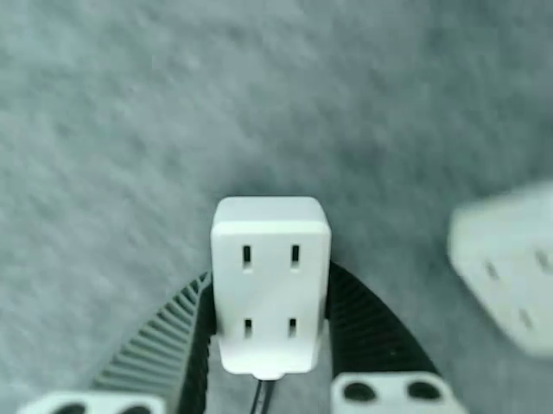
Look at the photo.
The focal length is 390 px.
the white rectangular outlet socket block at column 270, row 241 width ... 29 millimetres
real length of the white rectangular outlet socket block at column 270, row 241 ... 53 millimetres
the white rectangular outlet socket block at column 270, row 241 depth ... 94 millimetres
